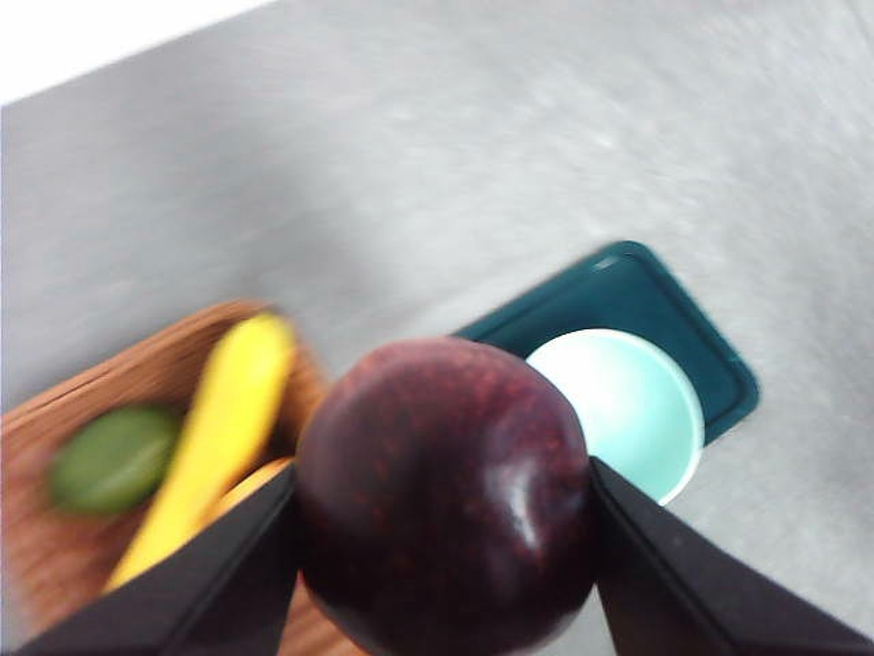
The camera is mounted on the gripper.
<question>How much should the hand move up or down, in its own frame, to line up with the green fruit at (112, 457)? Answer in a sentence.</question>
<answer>Move 0.126 meters down.</answer>
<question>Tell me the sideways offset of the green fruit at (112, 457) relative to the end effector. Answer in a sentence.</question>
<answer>My estimate is 0.196 meters to the left.</answer>
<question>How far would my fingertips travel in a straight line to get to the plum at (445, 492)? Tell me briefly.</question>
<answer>0.034 meters in a straight line.</answer>
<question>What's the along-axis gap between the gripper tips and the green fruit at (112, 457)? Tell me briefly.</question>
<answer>0.209 meters.</answer>
